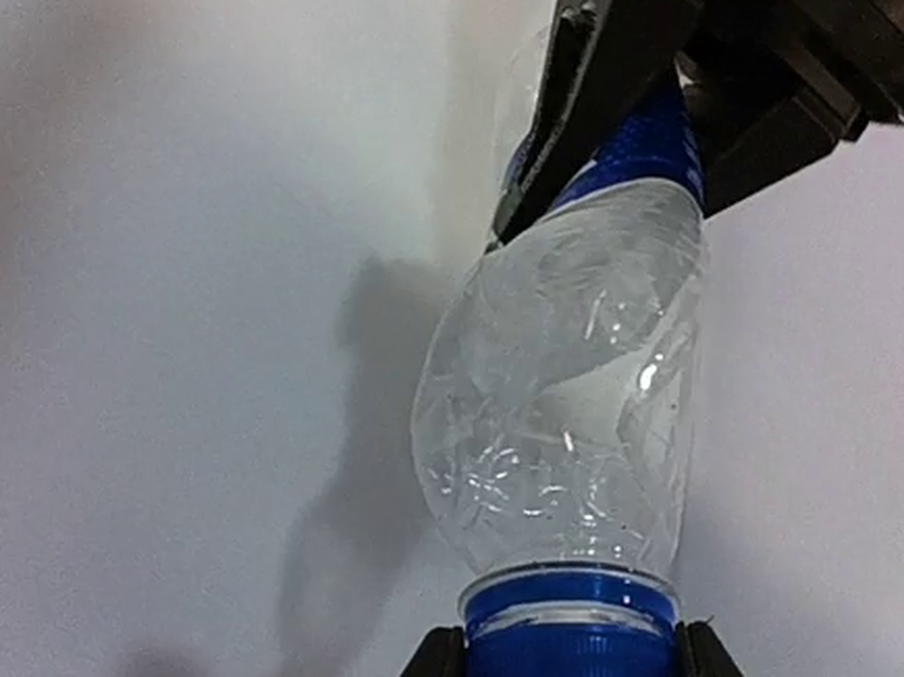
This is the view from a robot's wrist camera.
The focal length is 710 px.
> After rotating the image 180 degrees, would the blue cap @ <570, 644> be shown lower than the bottle @ <551, 432>? Return JSON.
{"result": "no"}
> In standard image coordinates, where y grows downward, which of the bottle @ <551, 432> or the blue cap @ <570, 644> has the smaller y value? Return JSON.
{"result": "the bottle"}
